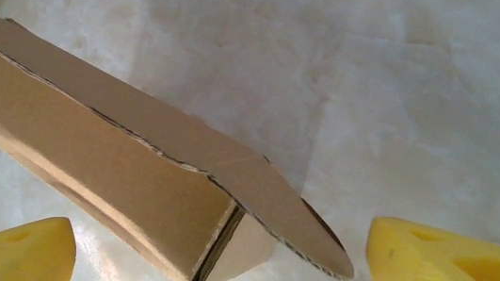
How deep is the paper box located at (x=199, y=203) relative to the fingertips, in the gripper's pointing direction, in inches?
1.3
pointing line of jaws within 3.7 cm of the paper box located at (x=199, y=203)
Yep.
